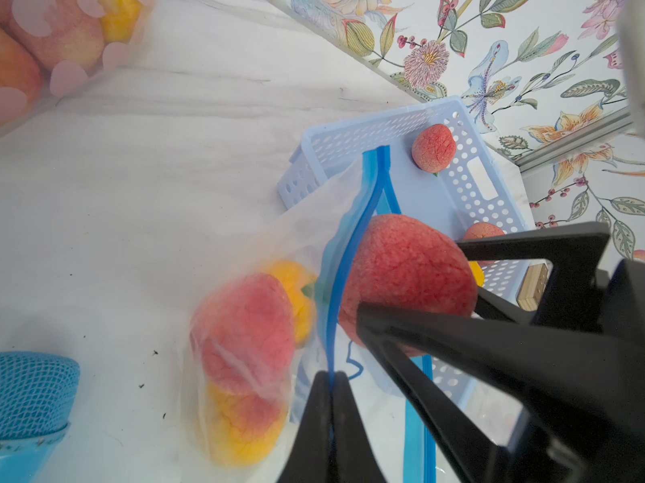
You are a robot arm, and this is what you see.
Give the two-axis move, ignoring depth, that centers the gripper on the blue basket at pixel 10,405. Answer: 0.145m to the left and 0.031m down to line up with the blue basket at pixel 10,405.
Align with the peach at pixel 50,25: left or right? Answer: My answer: left.
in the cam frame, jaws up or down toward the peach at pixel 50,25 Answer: Should be up.
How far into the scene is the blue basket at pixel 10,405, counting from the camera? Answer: About 0.122m from the camera.
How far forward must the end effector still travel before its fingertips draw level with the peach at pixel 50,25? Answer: Approximately 0.141m.
